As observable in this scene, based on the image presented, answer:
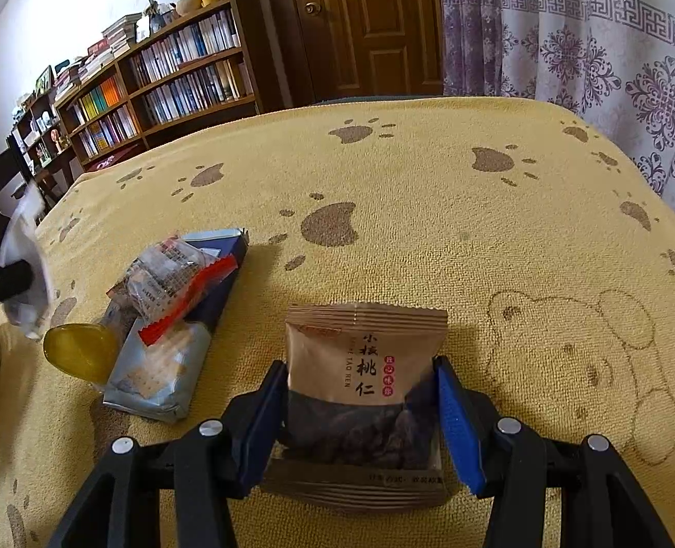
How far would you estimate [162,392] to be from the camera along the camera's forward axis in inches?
4.53

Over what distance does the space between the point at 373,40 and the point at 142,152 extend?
139.2 cm

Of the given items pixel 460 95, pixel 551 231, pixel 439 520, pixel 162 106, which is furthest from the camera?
pixel 162 106

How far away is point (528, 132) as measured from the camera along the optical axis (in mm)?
241

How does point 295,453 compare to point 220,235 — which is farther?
point 220,235

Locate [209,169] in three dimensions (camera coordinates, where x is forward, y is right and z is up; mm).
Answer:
(291, -130, 106)

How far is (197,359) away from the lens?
131 mm

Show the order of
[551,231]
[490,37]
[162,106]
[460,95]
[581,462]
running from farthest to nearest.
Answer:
1. [162,106]
2. [460,95]
3. [490,37]
4. [551,231]
5. [581,462]

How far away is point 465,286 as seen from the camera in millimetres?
143

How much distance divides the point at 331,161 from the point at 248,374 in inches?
7.16

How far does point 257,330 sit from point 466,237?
0.396ft

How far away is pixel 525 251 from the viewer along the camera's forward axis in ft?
0.491

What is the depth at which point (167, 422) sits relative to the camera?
12.1cm

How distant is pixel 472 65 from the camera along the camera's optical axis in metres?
0.859

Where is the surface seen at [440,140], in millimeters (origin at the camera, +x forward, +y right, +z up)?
(244, 86, 114)

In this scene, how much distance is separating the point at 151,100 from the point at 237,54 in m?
0.627

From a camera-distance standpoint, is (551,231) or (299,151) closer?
(551,231)

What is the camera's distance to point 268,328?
0.148 meters

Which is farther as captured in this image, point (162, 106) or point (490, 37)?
point (162, 106)

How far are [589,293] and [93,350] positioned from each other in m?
0.259

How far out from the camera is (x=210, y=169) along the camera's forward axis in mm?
288

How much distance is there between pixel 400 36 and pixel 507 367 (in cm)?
150.9

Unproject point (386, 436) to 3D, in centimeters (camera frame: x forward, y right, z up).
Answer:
(9.0, 1.5, -5.1)
